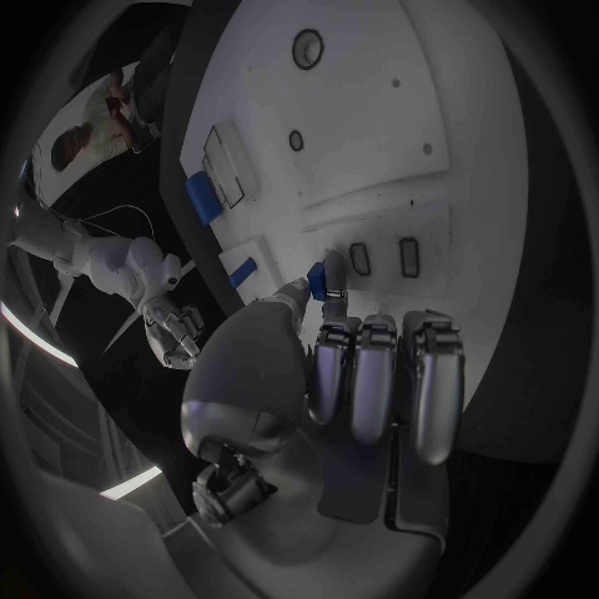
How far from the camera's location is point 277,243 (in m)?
0.195

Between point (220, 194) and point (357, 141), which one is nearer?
point (357, 141)

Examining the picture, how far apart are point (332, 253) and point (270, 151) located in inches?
3.58

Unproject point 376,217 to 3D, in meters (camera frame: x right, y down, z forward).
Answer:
(0.047, -0.042, 0.099)

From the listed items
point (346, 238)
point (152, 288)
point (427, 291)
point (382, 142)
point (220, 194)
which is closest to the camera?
point (382, 142)

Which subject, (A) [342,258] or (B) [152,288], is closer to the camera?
(A) [342,258]

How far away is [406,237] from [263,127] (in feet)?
0.429

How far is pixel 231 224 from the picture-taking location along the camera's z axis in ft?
0.767

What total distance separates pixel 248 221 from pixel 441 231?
0.202 meters

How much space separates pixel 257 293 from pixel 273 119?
213mm

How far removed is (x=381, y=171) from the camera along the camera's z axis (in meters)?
0.080

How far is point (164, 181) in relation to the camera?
0.373 meters

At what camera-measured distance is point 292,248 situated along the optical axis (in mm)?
183

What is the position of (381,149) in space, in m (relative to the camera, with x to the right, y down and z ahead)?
(0.042, -0.066, 0.073)

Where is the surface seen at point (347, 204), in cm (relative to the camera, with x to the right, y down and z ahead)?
(3.3, -5.6, 11.5)

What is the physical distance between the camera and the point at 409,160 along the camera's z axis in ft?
0.220

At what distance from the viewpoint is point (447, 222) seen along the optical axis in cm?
7.0

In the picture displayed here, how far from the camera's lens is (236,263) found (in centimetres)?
26.9

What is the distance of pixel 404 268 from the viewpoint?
0.104m

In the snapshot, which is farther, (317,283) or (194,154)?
(194,154)

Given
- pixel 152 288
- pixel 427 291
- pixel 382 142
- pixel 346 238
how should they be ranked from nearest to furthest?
pixel 382 142, pixel 427 291, pixel 346 238, pixel 152 288

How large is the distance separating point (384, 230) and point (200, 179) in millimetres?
234

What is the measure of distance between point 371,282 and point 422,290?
4.1 cm
